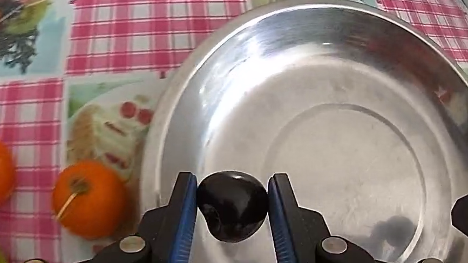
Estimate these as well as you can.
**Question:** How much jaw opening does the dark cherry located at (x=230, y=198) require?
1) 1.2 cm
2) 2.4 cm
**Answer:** 2

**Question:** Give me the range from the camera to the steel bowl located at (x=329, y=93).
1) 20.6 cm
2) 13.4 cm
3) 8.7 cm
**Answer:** 1

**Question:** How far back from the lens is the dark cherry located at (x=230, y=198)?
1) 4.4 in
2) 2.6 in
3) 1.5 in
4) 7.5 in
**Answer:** 1

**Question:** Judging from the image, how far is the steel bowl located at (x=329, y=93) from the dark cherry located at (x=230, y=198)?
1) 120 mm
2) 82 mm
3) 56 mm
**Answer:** 1

